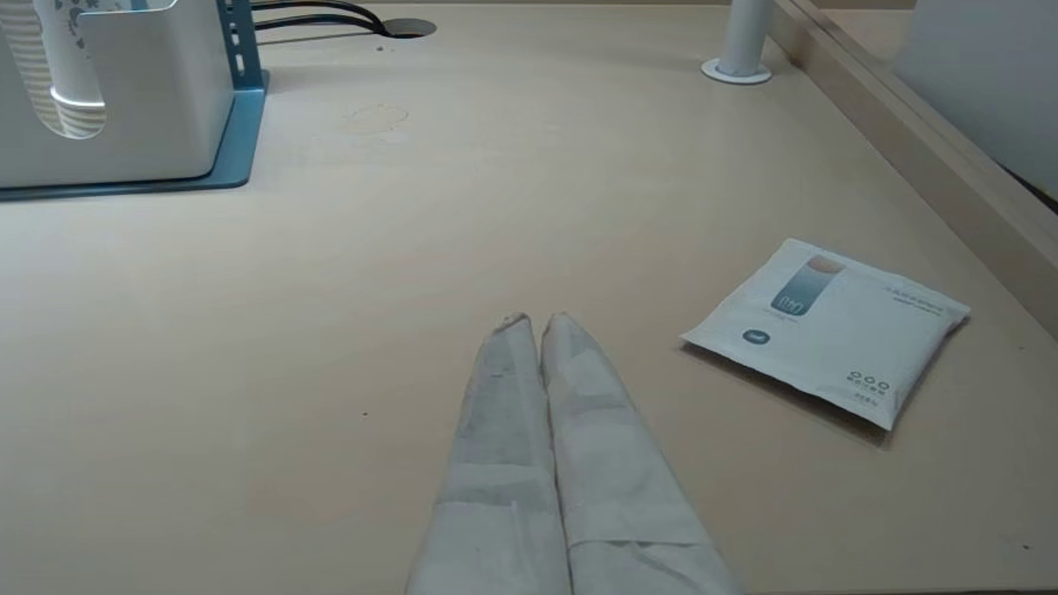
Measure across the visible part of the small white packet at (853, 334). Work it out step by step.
True span ≈ 9.5 cm
Opposite edges: (742, 285), (925, 366)
Span in the image = √((925 - 742)² + (366 - 285)²) = 200 px
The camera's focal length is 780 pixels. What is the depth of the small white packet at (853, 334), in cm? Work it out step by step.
Distance from the camera = focal length × true span / span in the image = 780 × 9.5 / 200 = 37.0 cm
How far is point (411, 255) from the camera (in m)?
0.433
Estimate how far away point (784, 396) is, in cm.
35.0
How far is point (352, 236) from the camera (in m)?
0.447
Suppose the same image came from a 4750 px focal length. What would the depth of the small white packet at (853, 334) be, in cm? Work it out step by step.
Distance from the camera = focal length × true span / span in the image = 4750 × 9.5 / 200 = 225.6 cm
